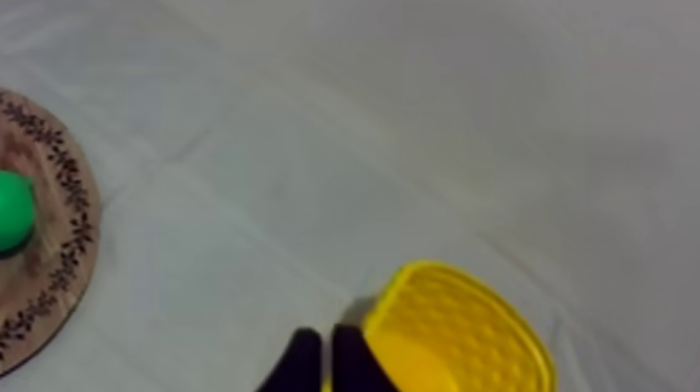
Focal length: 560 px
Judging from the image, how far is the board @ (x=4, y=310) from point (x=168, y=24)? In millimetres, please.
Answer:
about 396 millimetres
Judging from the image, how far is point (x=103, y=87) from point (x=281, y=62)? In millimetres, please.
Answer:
about 211 millimetres
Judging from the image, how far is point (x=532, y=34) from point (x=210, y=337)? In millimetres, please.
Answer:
about 420 millimetres
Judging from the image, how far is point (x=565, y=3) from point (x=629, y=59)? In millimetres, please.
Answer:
about 87 millimetres
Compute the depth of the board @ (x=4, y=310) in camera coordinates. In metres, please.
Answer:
about 0.352 metres
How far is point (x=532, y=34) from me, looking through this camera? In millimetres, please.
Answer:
about 527 millimetres
